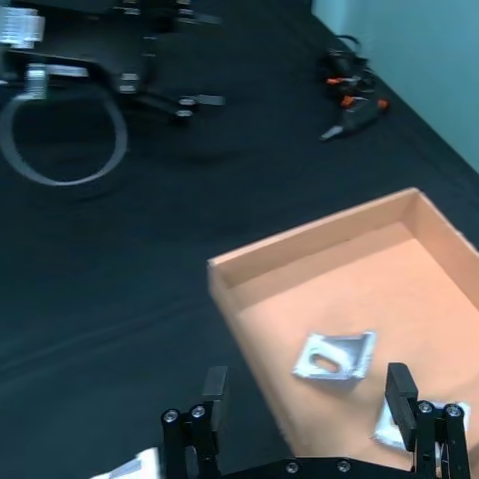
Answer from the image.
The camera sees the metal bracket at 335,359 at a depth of 28.6 cm.
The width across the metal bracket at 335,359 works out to 3.3 cm.
